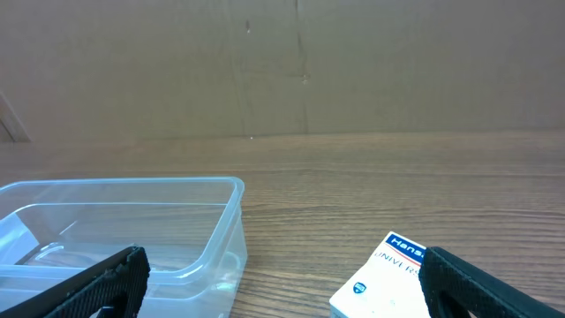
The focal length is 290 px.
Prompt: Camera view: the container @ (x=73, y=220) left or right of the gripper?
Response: left

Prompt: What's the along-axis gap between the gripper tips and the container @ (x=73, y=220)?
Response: ~0.235 m

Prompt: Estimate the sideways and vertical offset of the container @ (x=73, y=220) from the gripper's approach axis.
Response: 0.276 m to the left / 0.161 m down

